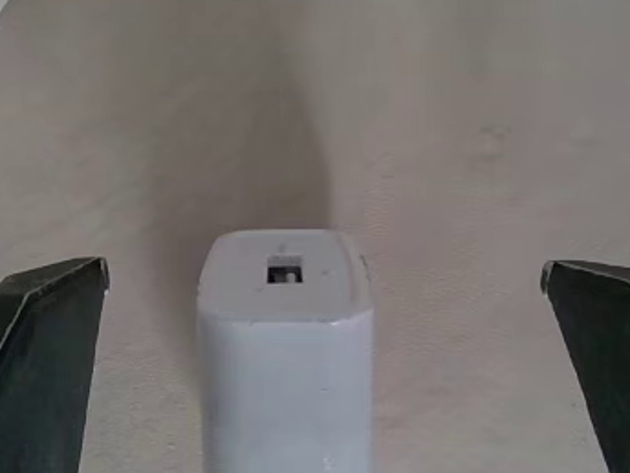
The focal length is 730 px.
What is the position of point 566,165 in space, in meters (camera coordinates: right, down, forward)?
(0.044, -0.012, 0.129)

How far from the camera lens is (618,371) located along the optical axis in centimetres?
9.0

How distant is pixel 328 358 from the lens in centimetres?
9.7

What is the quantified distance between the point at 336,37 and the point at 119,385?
7.6 cm

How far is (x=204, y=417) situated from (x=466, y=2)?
77 mm

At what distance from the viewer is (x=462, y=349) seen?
0.138m

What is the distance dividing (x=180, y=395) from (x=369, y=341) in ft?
0.174

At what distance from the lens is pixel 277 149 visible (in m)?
0.125

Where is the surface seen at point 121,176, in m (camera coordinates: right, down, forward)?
(-0.034, -0.010, 0.125)

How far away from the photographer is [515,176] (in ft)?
0.422

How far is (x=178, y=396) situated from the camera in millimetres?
139

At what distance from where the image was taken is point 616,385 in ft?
0.298

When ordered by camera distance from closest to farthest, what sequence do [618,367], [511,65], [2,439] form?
1. [2,439]
2. [618,367]
3. [511,65]

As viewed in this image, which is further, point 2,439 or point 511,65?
point 511,65

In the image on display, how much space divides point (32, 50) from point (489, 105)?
0.078 meters

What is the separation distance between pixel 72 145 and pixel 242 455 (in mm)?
60

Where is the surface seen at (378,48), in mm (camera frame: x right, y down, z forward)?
(10, -31, 120)

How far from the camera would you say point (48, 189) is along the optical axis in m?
0.125

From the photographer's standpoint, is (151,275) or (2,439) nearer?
(2,439)

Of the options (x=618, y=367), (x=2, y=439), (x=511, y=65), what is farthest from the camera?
(x=511, y=65)

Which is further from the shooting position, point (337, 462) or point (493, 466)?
point (493, 466)

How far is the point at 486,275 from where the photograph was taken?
0.134 metres

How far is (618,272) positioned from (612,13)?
0.051 m
